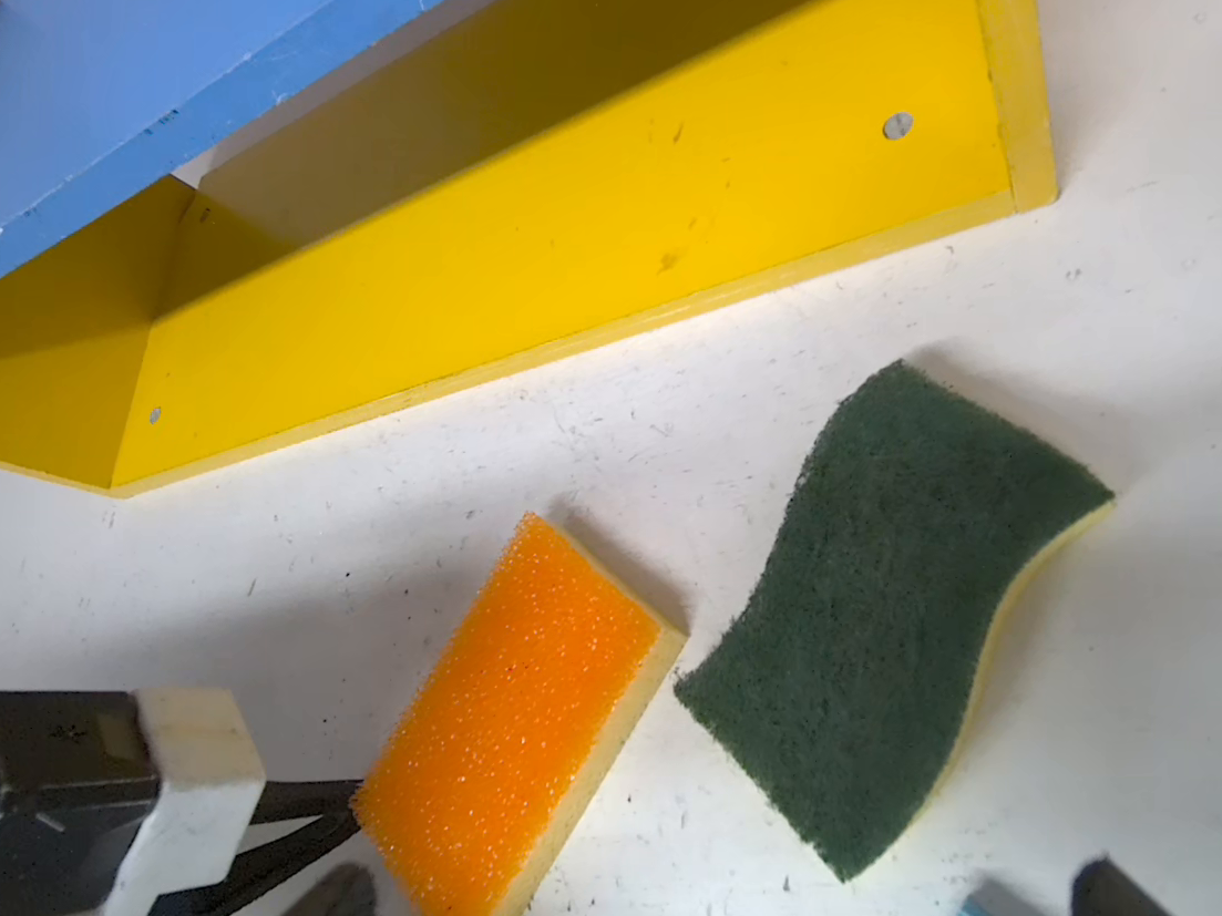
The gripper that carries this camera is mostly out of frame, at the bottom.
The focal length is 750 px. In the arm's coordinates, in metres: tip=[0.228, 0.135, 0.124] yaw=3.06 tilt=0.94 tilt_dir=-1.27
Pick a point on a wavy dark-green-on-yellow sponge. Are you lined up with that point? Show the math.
Wavy dark-green-on-yellow sponge: at (931, 504)
Going straight down, the gripper lands at: (933, 852)
Gap right in the picture ≈ 0.013 m
Gap up in the picture ≈ 0.077 m
Picture right, in the arm's axes = (cos(yaw), sin(yaw)) = (cos(3.06), sin(3.06)) = (-0.997, 0.082)
Picture up, in the arm's axes = (-sin(yaw), cos(yaw)) = (-0.082, -0.997)
Move = gap right * picture right + gap up * picture up = 0.013 * (-0.997, 0.082) + 0.077 * (-0.082, -0.997) = (-0.019, -0.076) m
New position = tip + move = (0.228, 0.135) + (-0.019, -0.076) = (0.209, 0.059) m
Length of the move = sqrt((-0.019)^2 + (-0.076)^2) = 0.078 m
Lined up (within 0.02 m)? 0.078 >= 0.02, so no
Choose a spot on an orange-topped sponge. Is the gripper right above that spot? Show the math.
Orange-topped sponge: at (540, 689)
Going straight down, the gripper lands at: (933, 852)
Gap right in the picture ≈ -0.116 m
Gap up in the picture ≈ 0.042 m
Picture right, in the arm's axes = (cos(yaw), sin(yaw)) = (cos(3.06), sin(3.06)) = (-0.997, 0.082)
Picture up, in the arm's axes = (-sin(yaw), cos(yaw)) = (-0.082, -0.997)
Move = gap right * picture right + gap up * picture up = -0.116 * (-0.997, 0.082) + 0.042 * (-0.082, -0.997) = (0.112, -0.051) m
New position = tip + move = (0.228, 0.135) + (0.112, -0.051) = (0.340, 0.084) m
Length of the move = sqrt(0.112^2 + (-0.051)^2) = 0.123 m
Lined up (within 0.02 m)? 0.123 >= 0.02, so no
